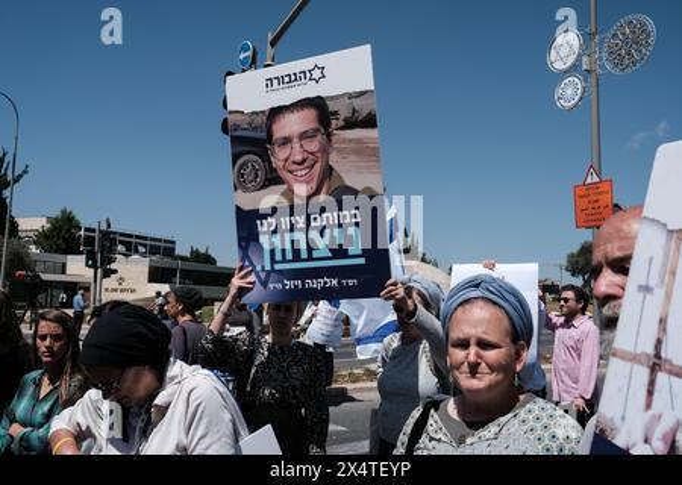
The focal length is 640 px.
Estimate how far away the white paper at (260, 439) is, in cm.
201.9
